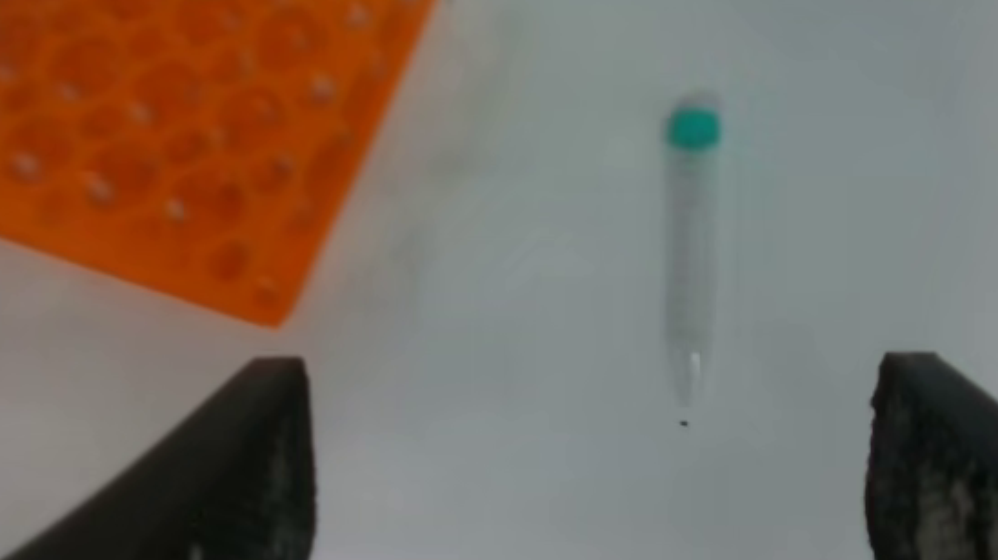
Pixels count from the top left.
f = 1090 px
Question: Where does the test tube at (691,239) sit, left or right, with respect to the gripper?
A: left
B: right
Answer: B

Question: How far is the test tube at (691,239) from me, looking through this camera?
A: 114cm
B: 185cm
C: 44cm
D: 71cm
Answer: C

